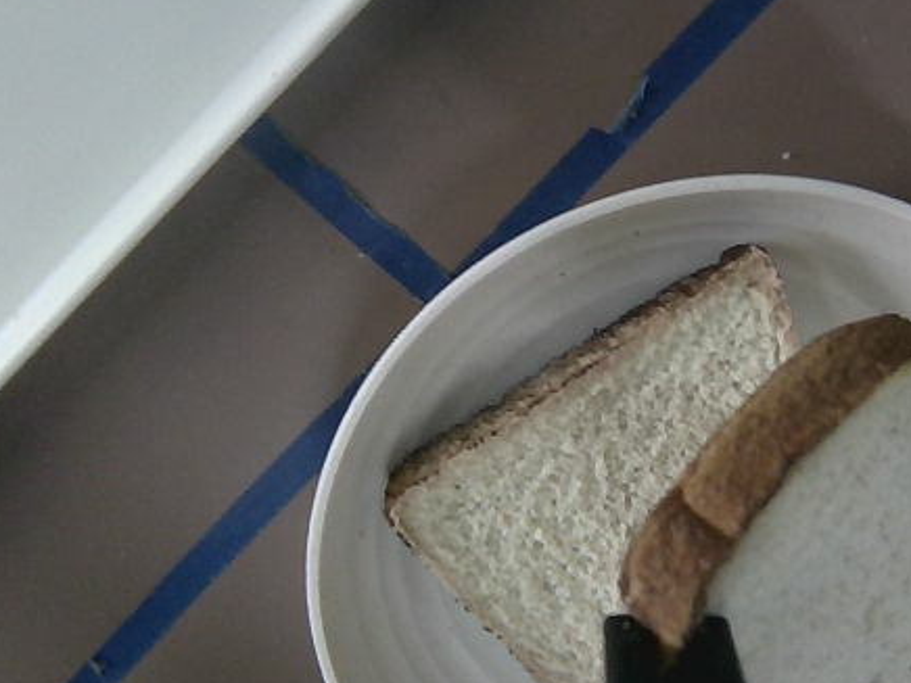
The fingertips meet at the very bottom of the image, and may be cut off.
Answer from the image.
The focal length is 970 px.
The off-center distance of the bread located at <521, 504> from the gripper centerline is 3 centimetres left.
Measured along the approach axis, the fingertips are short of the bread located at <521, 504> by 7 centimetres.
